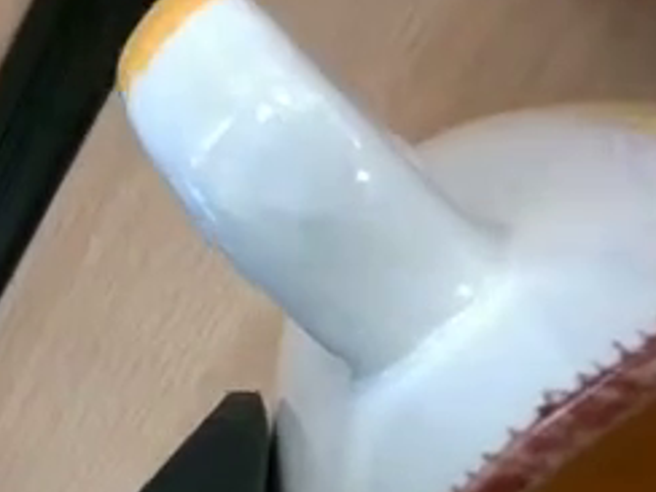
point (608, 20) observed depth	150 millimeters
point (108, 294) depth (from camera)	157 millimeters
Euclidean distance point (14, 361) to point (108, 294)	23 millimeters
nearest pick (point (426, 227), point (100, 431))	point (426, 227)
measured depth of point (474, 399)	66 millimeters
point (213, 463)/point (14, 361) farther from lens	point (14, 361)
